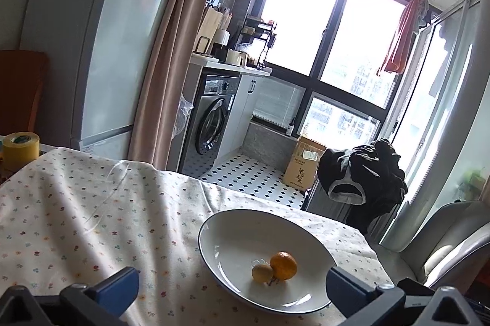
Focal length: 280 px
On the screen, to get to the bowl seen at column 237, row 238, which vertical direction does the yellow tape roll need to take? down
With respect to the yellow tape roll, is the small orange fruit seen at column 284, row 266 on the right or the left as seen in the photo? right
With the gripper camera fixed, should the dark garment seen at column 363, row 176 be shifted right or left to centre it horizontally? left
Moving the bowl seen at column 237, row 238 toward the dark garment seen at column 363, row 176: up or down, as seen in the picture? up
